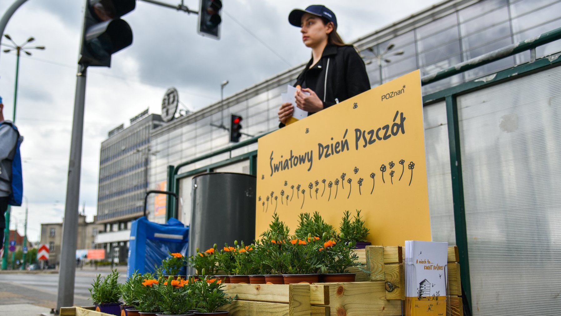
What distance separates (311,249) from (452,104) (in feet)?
4.36

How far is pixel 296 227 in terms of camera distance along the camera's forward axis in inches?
123

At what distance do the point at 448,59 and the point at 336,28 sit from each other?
30.6 m

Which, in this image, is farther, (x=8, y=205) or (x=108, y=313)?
(x=8, y=205)

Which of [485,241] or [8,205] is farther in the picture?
[8,205]

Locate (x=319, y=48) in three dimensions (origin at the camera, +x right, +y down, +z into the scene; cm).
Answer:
(30, -85, 361)

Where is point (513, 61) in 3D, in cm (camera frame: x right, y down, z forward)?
(1150, -475, 2298)

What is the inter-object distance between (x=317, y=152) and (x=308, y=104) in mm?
353

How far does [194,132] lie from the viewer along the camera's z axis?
182 feet

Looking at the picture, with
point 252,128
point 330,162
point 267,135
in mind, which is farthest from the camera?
point 252,128

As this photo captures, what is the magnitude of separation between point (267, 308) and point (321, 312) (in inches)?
10.3

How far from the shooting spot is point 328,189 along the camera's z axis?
9.84 feet

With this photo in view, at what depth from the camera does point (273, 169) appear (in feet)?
11.8

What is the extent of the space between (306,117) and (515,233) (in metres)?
1.58

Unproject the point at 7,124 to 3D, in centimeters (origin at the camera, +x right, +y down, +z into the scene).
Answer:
(-228, -28, 389)

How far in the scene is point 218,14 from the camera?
23.2 ft

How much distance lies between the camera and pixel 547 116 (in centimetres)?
238

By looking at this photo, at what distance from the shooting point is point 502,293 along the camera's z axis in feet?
7.99

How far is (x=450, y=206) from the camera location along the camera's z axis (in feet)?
9.12

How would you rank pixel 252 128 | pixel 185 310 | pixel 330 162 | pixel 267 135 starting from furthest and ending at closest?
1. pixel 252 128
2. pixel 267 135
3. pixel 330 162
4. pixel 185 310

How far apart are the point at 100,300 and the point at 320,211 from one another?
1441 mm

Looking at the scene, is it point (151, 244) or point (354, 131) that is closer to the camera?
point (354, 131)

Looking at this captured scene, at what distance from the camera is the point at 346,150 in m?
2.94
